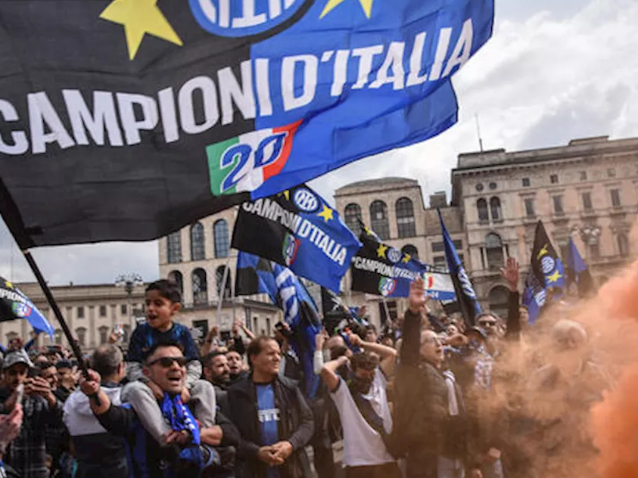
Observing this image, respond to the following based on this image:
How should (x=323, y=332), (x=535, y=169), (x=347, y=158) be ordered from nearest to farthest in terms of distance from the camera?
1. (x=347, y=158)
2. (x=323, y=332)
3. (x=535, y=169)

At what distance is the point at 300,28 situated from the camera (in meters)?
4.35

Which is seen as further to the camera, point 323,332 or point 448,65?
point 323,332

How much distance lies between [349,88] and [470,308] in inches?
231

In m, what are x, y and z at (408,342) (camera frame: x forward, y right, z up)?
(6.04, 0.83, -0.96)

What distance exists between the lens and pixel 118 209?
372 centimetres

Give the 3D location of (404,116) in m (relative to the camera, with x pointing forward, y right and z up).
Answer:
(4.99, 0.67, 0.96)

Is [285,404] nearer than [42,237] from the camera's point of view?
No

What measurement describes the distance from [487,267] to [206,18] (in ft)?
219

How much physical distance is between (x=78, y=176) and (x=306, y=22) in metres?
1.83

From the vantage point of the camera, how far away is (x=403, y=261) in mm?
13249

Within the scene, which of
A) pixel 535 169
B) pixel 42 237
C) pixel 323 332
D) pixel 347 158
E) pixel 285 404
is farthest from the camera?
pixel 535 169

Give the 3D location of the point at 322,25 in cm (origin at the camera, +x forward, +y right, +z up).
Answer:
(443, 3, 149)

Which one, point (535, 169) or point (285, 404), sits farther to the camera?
point (535, 169)

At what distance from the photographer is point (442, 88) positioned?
5117 mm

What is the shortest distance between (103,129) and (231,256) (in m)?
72.2

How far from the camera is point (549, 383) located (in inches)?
248

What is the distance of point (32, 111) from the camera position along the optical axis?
3570 millimetres

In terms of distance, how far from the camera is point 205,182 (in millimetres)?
3921

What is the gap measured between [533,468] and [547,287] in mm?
7230

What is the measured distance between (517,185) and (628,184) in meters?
10.9

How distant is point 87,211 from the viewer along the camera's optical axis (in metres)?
3.65

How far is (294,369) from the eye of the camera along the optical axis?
8632 mm
